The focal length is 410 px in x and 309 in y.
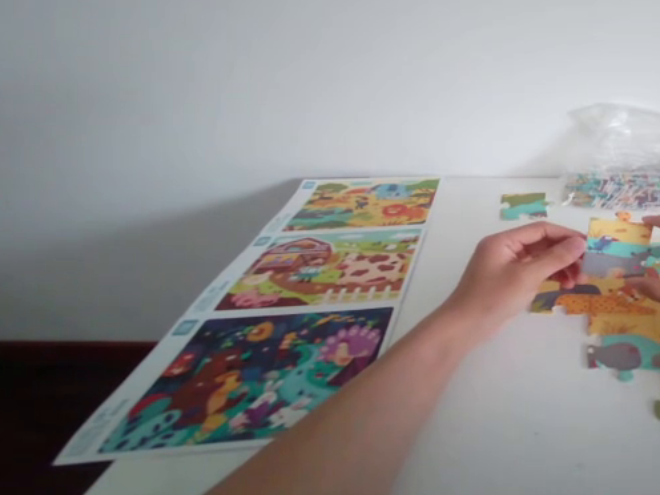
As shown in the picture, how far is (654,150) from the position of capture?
0.37 metres

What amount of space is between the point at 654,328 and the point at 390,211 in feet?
1.10

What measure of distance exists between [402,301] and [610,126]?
0.32 meters

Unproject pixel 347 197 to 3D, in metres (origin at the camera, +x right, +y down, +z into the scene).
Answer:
(0.012, -0.076, 0.575)

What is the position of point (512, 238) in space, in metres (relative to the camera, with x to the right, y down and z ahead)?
(0.119, 0.000, 0.305)

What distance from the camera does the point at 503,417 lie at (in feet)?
0.99

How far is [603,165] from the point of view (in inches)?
16.01

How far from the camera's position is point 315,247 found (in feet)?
1.68

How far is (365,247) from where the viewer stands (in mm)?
488

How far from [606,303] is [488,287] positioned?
0.12 m

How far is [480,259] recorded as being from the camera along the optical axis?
0.31 metres

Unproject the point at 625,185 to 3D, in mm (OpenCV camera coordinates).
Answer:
(293, -75, 385)

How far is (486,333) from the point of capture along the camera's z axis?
29.7 centimetres

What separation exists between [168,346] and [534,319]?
0.944ft

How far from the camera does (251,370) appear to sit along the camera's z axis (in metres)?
0.42

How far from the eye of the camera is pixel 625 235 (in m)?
0.26
